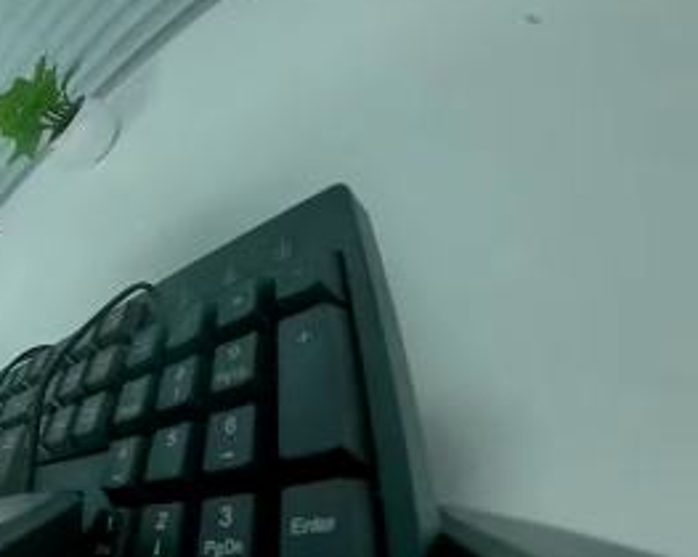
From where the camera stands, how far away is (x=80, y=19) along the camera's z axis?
328 millimetres

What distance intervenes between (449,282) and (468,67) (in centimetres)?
10.2

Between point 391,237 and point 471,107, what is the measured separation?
66mm

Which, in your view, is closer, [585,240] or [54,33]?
[585,240]

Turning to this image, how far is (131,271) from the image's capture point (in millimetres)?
213

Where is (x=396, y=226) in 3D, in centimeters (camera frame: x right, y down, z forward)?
(1.9, -2.0, 15.8)

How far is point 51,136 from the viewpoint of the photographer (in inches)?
10.63

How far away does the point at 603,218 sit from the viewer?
130 millimetres

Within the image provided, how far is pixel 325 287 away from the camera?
109mm

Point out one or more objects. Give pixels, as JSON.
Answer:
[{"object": "keyboard", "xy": [240, 415]}]

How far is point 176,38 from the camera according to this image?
0.348m

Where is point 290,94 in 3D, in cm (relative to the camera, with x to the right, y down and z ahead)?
(-2.9, -10.5, 21.9)

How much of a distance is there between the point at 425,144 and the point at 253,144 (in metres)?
0.097

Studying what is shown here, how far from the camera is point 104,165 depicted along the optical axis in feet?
0.967

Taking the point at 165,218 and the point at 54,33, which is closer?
the point at 165,218

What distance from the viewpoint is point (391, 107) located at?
184mm

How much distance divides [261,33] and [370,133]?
0.516ft
